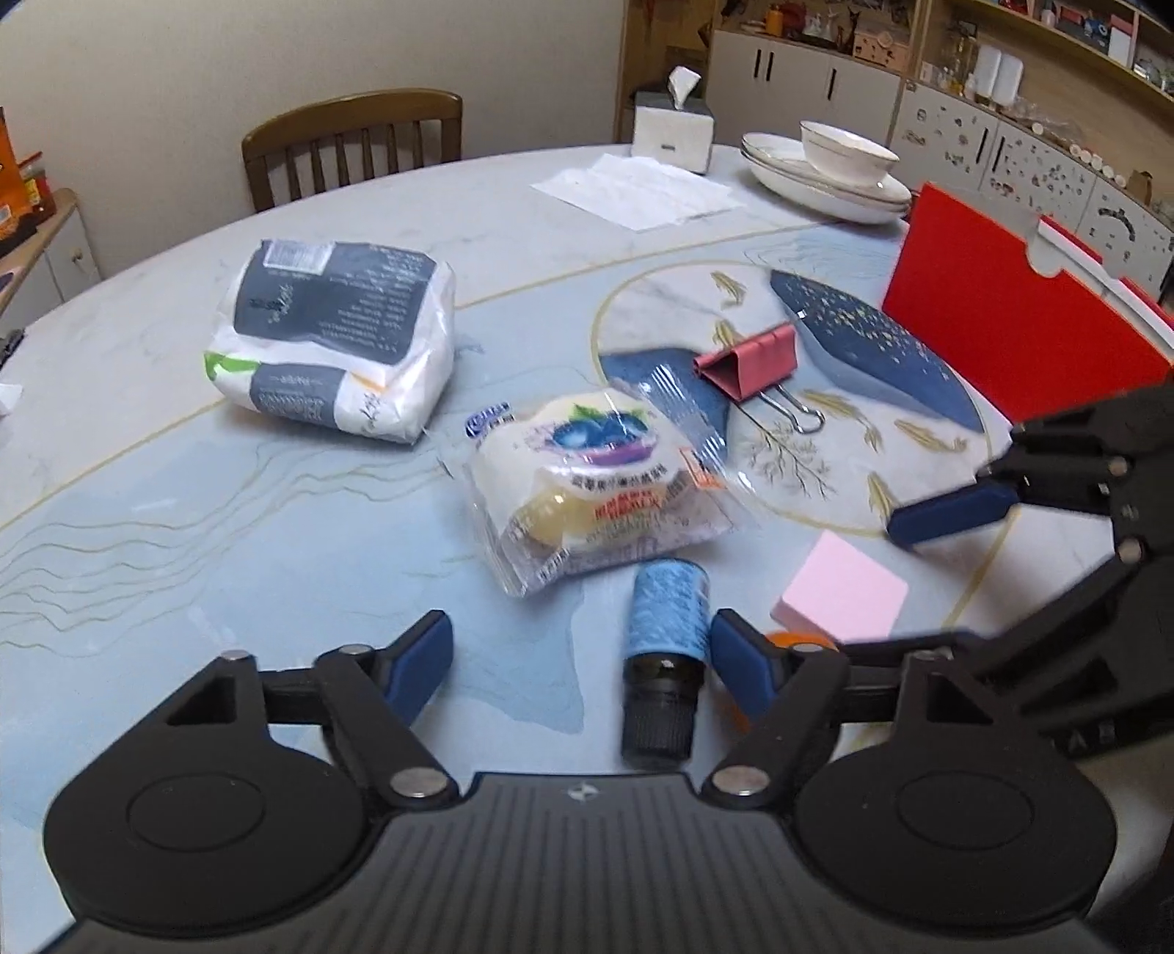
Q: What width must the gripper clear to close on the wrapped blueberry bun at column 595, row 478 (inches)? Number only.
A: 2.9
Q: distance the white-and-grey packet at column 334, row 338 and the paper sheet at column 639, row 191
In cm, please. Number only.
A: 35.7
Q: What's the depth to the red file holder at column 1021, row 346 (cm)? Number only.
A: 25.6
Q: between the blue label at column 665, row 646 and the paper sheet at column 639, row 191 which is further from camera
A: paper sheet
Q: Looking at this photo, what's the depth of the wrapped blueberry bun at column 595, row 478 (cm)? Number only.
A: 16.5
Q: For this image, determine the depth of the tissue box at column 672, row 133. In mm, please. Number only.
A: 499
